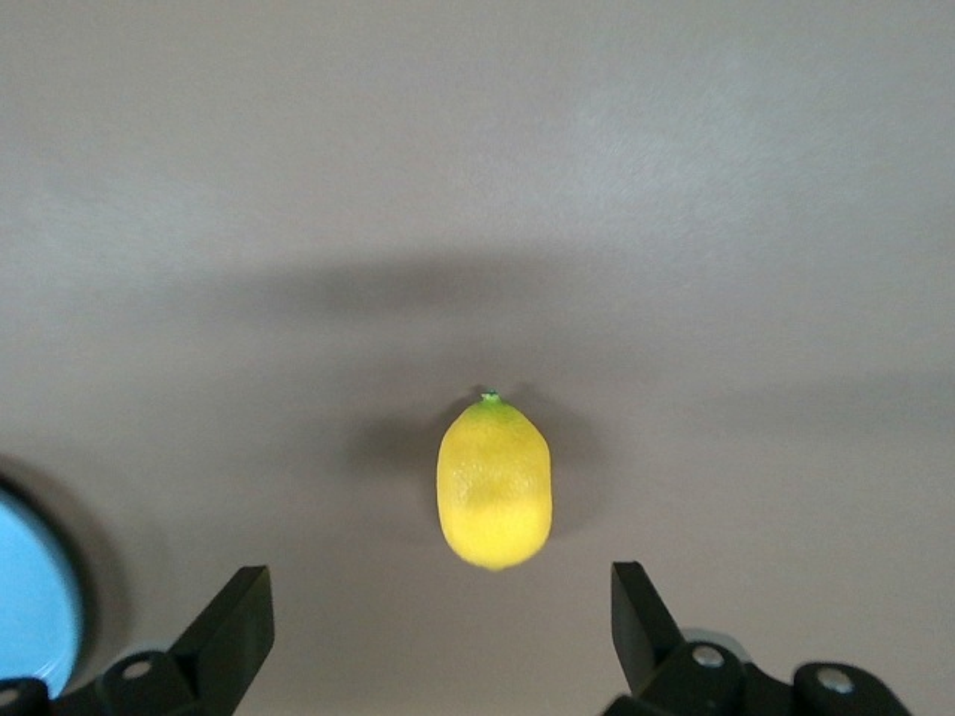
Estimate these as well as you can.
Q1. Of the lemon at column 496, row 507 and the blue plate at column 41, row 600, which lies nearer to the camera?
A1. The closer one is the lemon.

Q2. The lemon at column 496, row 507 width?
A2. Close to 0.056 m.

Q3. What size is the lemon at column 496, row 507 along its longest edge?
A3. 0.091 m, roughly.

